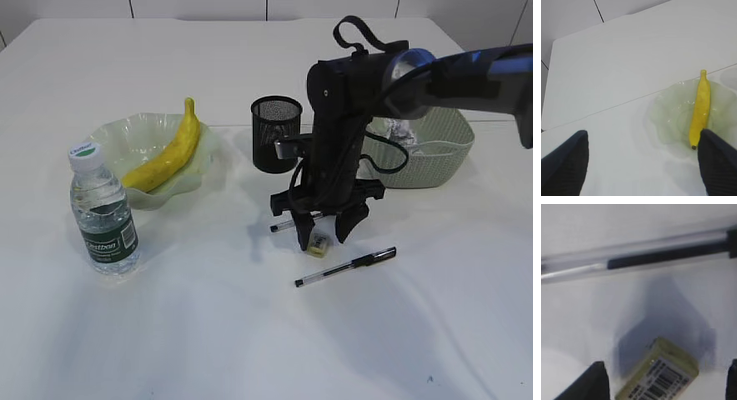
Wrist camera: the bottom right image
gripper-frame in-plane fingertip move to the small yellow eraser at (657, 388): 0.3 cm to the left, then 0.7 cm down
